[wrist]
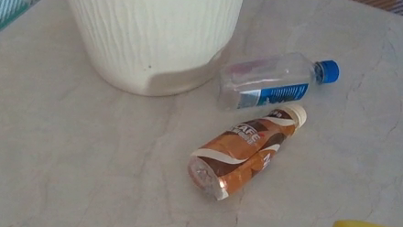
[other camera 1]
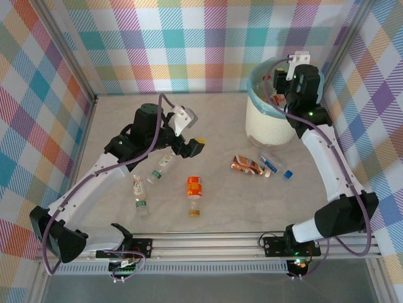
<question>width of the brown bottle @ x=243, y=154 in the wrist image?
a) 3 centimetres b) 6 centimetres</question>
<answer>b) 6 centimetres</answer>
